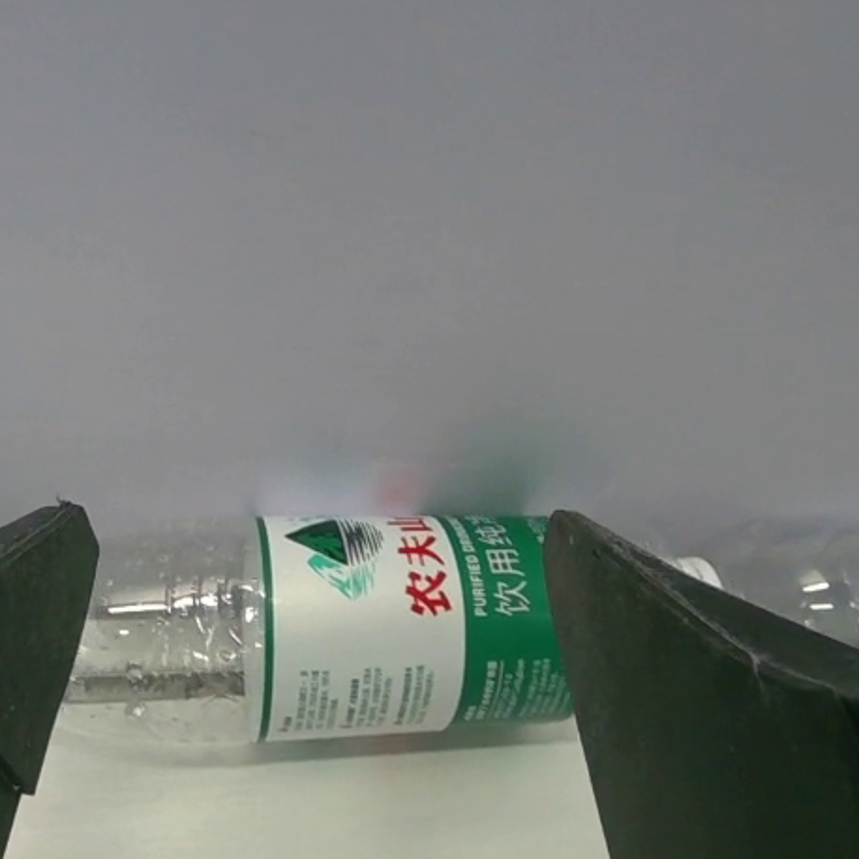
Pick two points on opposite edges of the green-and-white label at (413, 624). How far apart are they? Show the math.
Actual size ≈ 5.9 cm
Edges: (412, 518), (415, 730)
Size in the image = √((415 - 412)² + (730 - 518)²) = 212 px
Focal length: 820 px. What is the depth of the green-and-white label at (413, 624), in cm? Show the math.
Distance = focal length × actual size / size in the image = 820 × 5.9 / 212 = 22.8 cm
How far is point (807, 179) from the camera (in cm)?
18.4
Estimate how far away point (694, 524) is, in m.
0.287
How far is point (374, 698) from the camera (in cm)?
21.9
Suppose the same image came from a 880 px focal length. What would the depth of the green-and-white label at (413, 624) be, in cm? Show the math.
Distance = focal length × actual size / size in the image = 880 × 5.9 / 212 = 24.5 cm
